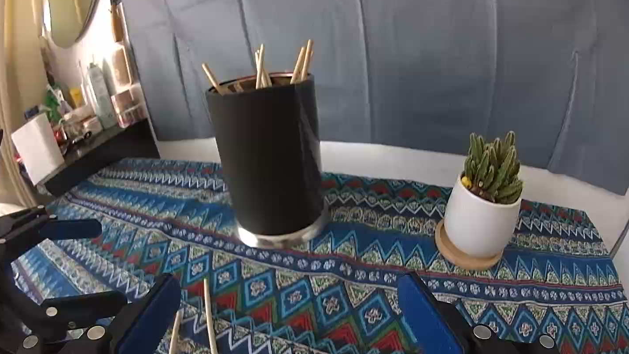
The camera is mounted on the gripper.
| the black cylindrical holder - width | 10 cm |
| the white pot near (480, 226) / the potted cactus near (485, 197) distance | 3 cm |
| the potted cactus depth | 19 cm |
